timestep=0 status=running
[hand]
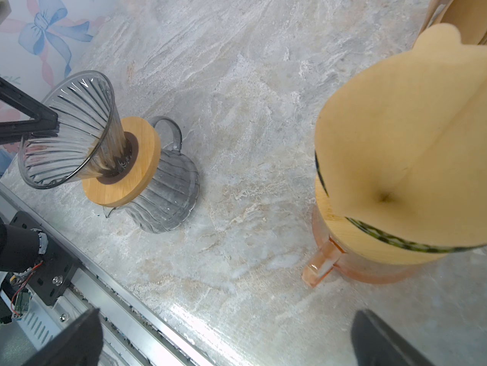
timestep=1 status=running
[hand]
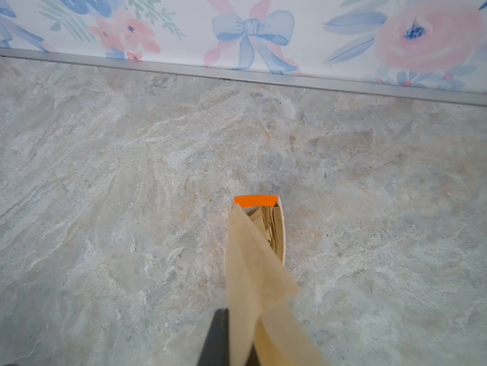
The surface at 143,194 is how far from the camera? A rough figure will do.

434 millimeters

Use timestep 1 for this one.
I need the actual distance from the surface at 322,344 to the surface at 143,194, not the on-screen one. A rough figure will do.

340 millimeters

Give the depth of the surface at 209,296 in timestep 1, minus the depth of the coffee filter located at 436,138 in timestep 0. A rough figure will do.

219 millimeters

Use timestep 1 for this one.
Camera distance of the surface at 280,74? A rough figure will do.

497 millimeters

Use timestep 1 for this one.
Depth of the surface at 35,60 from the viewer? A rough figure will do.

578 millimeters

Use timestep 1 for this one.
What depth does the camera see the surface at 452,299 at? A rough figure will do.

360 millimeters

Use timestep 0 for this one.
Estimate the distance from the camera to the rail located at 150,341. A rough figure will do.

306 millimeters

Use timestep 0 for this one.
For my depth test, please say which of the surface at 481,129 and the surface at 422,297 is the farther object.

The surface at 422,297

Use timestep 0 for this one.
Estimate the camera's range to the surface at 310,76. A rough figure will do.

363 millimeters

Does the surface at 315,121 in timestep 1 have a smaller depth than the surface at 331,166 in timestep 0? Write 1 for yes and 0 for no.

0

